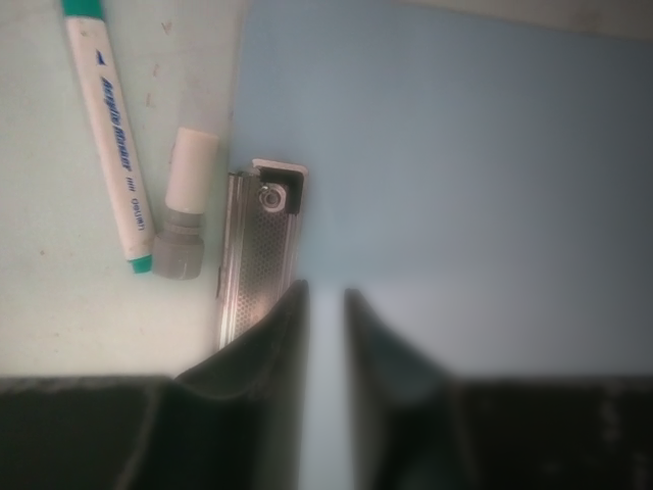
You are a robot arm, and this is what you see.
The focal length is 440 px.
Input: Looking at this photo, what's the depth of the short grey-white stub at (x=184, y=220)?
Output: 16.3 cm
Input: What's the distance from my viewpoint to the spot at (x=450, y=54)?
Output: 15.3 cm
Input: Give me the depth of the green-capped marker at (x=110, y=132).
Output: 16.2 cm
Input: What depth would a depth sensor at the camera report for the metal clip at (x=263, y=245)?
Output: 17.0 cm
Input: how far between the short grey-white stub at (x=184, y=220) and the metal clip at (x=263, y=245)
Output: 3.1 cm
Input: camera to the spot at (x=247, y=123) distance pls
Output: 16.4 cm
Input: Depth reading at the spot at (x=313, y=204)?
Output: 17.0 cm
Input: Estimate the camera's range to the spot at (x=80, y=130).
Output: 17.0 cm
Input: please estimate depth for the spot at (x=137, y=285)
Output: 18.4 cm
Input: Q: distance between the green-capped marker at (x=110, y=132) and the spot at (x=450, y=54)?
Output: 12.6 cm
